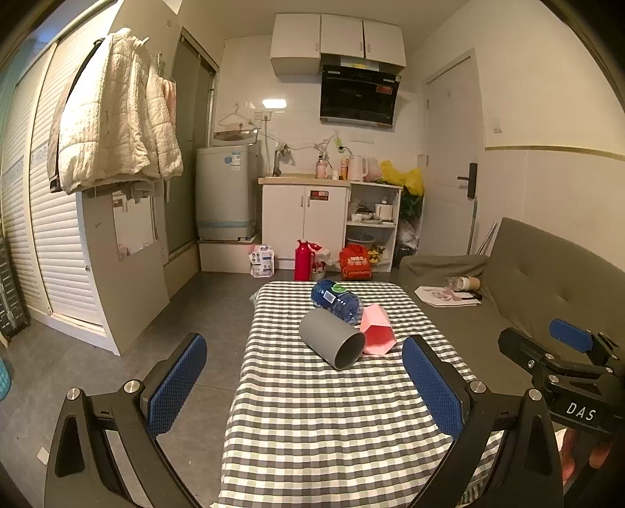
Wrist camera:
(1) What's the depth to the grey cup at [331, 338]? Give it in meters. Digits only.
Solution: 0.356
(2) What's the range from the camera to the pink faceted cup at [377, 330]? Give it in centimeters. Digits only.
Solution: 39.5
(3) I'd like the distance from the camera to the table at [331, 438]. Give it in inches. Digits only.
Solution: 9.6
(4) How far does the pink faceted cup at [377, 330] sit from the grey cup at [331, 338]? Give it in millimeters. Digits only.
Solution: 93
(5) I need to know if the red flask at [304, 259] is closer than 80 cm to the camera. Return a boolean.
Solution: false
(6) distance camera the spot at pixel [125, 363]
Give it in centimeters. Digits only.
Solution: 88.3
